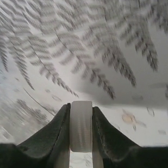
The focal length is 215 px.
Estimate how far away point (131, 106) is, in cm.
14.2
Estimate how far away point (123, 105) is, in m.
0.145
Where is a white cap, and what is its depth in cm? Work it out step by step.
Pixel: (81, 125)
Endpoints: (81, 101), (81, 151)
Size in the image = 151 − 101 = 50 px
Physical size ≈ 3.2 cm
Distance from the camera = focal length × physical size / size in the image = 215 × 3.2 / 50 = 13.8 cm
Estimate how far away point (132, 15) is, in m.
0.107
